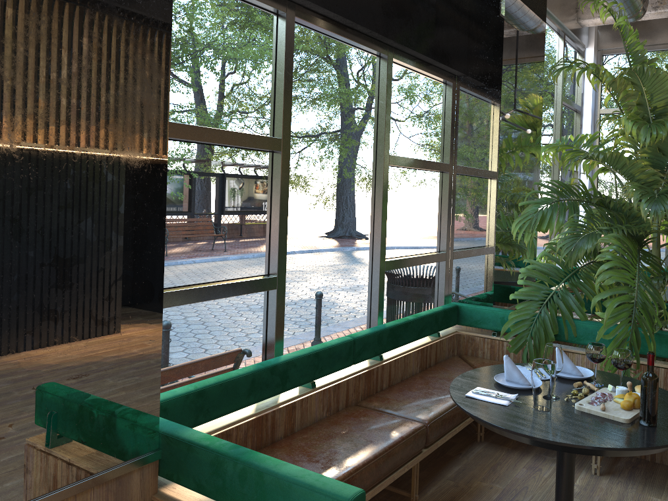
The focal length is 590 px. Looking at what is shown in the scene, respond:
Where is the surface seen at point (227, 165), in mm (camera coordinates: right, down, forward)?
(-498, -398, 2776)

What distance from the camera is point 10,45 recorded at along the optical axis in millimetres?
1571

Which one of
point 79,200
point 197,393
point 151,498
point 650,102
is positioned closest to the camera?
point 79,200

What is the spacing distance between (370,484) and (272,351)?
807 millimetres

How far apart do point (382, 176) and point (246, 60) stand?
128cm

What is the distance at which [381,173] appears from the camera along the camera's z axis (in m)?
3.76

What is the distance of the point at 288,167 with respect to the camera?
3023 mm

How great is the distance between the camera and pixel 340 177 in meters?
3.48

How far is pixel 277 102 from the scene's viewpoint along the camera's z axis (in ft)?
9.76

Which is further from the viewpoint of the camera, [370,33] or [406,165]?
[406,165]

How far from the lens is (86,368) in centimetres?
184

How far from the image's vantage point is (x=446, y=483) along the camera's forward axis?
11.4 feet

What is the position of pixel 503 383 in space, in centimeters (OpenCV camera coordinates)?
(83, 65, 287)

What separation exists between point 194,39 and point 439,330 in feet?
8.68

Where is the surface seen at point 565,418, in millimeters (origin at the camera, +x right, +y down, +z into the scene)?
(970, 703, 2432)

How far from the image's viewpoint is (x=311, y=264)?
3.34 metres

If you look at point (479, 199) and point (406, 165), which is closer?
point (406, 165)

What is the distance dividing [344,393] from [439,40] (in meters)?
2.49

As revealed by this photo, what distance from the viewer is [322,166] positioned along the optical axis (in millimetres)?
3340

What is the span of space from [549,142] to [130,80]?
5.89 metres

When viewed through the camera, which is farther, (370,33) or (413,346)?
(413,346)

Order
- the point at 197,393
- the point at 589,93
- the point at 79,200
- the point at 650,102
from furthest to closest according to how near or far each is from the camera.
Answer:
the point at 589,93 → the point at 650,102 → the point at 197,393 → the point at 79,200

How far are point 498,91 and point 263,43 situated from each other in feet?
7.02
